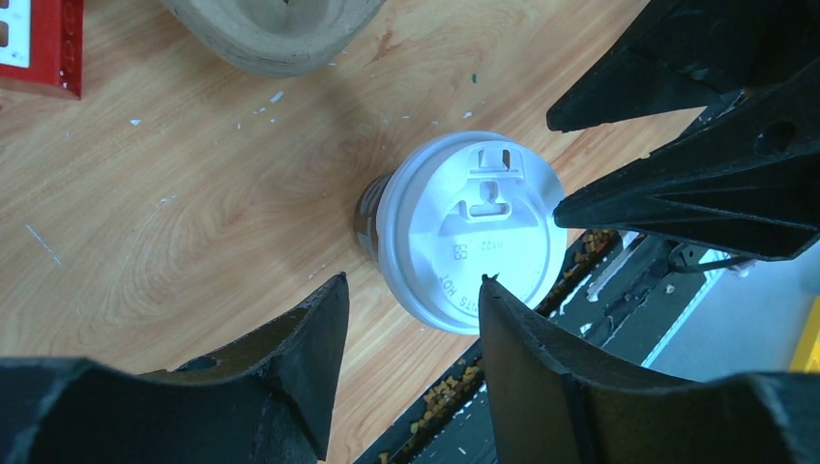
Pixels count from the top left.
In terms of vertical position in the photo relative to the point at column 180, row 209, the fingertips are further down.
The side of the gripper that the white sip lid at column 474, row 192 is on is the right.
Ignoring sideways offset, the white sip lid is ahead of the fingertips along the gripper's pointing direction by 4.0 centimetres.
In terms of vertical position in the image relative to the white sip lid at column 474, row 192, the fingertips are further down.
